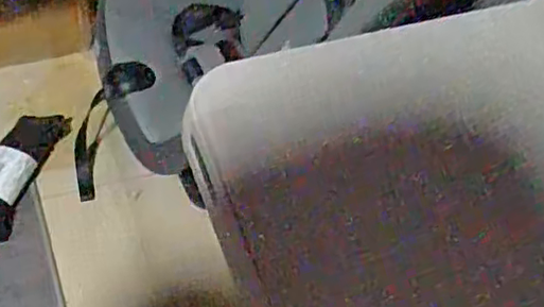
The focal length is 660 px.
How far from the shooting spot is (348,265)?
1.782 ft

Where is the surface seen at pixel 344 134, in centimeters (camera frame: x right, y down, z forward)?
(5.2, -1.4, 51.0)

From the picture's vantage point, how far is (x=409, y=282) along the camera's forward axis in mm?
553

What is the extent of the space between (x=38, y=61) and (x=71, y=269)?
0.442 meters

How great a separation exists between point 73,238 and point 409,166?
0.880 meters

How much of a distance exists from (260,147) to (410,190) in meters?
0.126

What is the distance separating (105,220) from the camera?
123.4 cm

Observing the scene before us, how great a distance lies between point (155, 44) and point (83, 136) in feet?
0.839

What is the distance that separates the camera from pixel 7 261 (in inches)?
43.18

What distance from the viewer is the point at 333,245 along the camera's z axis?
53.5 cm

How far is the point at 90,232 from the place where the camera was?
123.9 centimetres

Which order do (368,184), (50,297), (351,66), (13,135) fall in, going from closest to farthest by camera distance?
(351,66) → (368,184) → (50,297) → (13,135)

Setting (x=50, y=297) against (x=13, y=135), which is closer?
(x=50, y=297)

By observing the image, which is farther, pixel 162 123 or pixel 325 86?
pixel 162 123

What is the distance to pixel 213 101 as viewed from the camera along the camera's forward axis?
450 mm

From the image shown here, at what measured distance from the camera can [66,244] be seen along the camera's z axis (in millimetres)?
1247

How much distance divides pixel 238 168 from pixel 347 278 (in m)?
0.134

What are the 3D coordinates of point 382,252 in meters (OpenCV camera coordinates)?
(0.086, 0.079, 0.545)

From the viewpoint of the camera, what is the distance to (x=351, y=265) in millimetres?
542

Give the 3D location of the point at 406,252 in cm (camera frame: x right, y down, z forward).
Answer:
(10.5, 7.9, 54.5)

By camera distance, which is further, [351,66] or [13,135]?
[13,135]

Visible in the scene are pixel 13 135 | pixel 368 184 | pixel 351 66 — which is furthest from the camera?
pixel 13 135

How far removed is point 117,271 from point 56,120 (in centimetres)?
32.4
